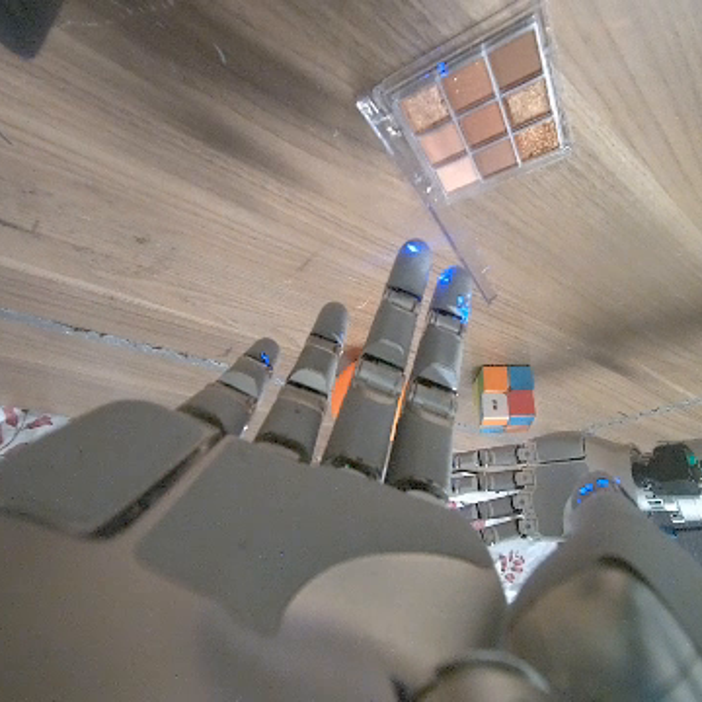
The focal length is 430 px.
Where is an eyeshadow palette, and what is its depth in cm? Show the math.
Pixel: (463, 116)
Edges: (442, 47), (513, 173)
Size in the image = √((513 - 442)² + (173 - 47)²) = 145 px
Actual size ≈ 6.6 cm
Distance from the camera = focal length · actual size / size in the image = 430 · 6.6 / 145 = 19.6 cm
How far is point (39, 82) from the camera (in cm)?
18.0
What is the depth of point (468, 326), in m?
0.365
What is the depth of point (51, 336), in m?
0.373
